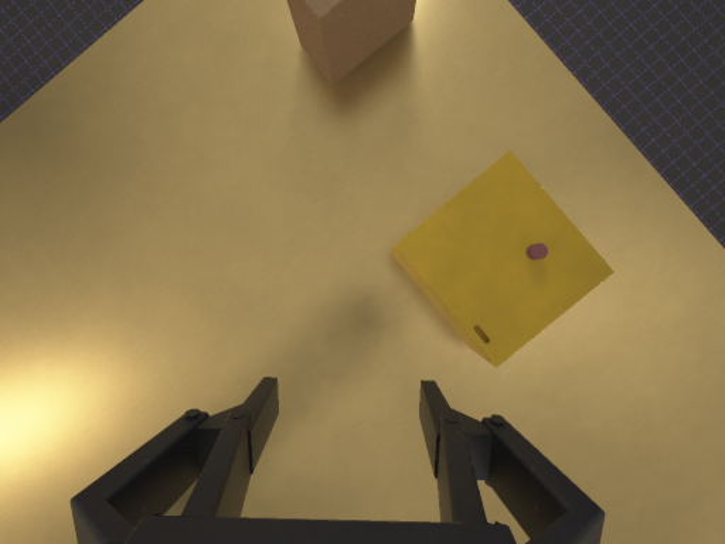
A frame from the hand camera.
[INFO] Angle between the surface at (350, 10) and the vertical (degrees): 0
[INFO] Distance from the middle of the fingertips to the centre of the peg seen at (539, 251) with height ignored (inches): 6
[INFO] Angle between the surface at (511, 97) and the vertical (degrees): 90
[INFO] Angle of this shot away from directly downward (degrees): 2
